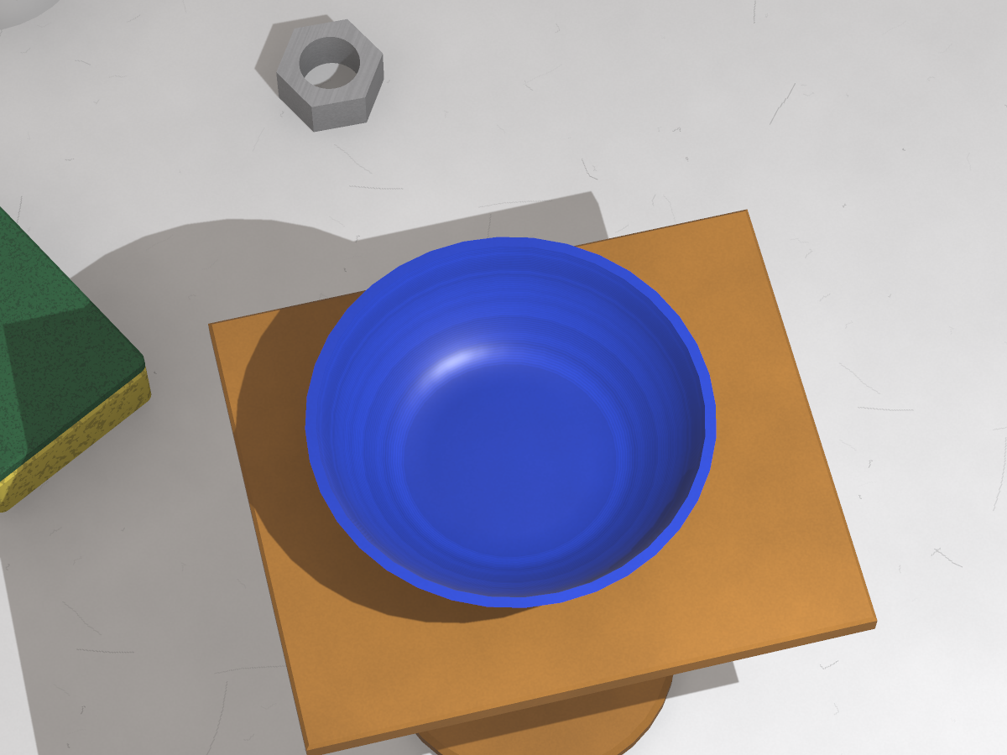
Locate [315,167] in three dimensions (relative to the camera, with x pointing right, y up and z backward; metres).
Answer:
(-0.064, 0.072, -1.135)

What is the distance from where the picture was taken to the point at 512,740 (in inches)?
40.77

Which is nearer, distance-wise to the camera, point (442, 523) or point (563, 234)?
point (442, 523)

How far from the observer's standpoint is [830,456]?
1.09 meters

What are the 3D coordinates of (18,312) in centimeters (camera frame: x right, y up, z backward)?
(-15.7, 2.1, -107.7)

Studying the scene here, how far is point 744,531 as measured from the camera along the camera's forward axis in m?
0.93

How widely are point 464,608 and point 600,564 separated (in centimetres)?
4.1

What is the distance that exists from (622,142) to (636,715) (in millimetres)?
212

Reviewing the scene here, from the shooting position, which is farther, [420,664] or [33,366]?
[33,366]

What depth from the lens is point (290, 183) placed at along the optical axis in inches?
44.58

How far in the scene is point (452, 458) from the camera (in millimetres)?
931

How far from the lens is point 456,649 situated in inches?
35.81

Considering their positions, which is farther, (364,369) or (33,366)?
(33,366)

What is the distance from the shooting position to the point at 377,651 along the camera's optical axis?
90.9cm

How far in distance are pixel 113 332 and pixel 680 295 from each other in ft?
0.69

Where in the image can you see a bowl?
(510, 422)

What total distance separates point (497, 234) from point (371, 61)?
0.07 meters

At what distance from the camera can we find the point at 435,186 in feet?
3.71
